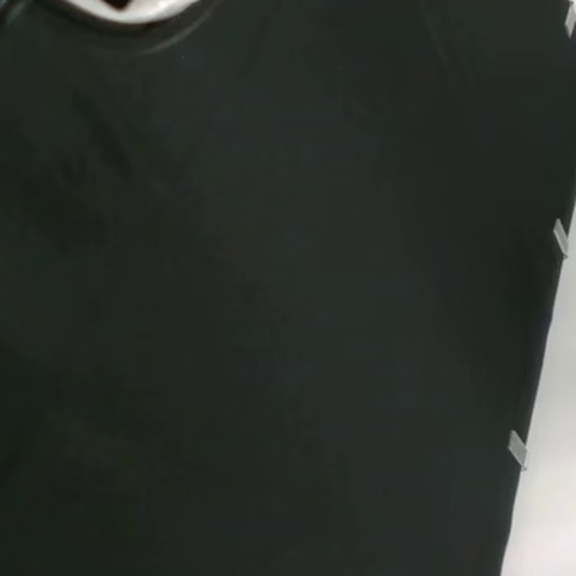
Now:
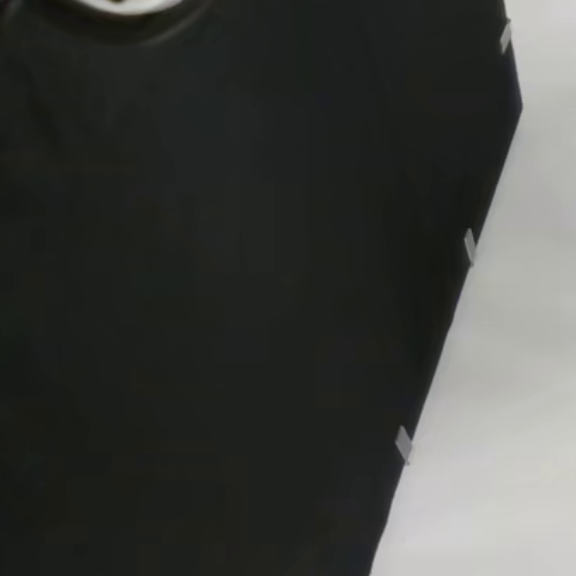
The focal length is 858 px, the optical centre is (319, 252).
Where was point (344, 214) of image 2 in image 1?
[426, 217]
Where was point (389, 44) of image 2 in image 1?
[451, 40]
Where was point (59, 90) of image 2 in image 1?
[128, 120]
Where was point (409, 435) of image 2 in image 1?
[521, 439]
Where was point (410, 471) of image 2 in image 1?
[528, 476]
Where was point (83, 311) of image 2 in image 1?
[176, 339]
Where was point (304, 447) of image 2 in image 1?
[415, 460]
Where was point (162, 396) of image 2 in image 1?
[264, 418]
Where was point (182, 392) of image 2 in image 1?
[283, 413]
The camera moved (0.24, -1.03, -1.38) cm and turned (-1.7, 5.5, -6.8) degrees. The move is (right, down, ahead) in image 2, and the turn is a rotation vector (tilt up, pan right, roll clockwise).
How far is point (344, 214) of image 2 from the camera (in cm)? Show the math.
Match in image 1: (426, 217)
Lens distortion: small
Without the rotation = (426, 217) rotated by (1.7, -5.5, 6.8) degrees = (348, 200)
Shift in y = 200 - 214 = -14 px
Pixels from centre = 200 - 252 = -52 px
Depth = (focal length * move down - pixels from centre * move ahead) / shift = (858 * (-1.03) - (-52) * (-1.38)) / (-14) = (-883.74 - 71.76) / (-14) = -955.5 / (-14) = 68.2 cm
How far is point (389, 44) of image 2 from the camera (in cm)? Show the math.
Match in image 1: (451, 40)
Lens distortion: small
Without the rotation = (451, 40) rotated by (1.7, -5.5, 6.8) degrees = (394, 28)
Shift in y = 28 - 44 = -16 px
Pixels from centre = 28 - 252 = -224 px
Depth = (focal length * move down - pixels from centre * move ahead) / shift = (858 * (-1.03) - (-224) * (-1.38)) / (-16) = (-883.74 - 309.12) / (-16) = -1192.86 / (-16) = 74.6 cm
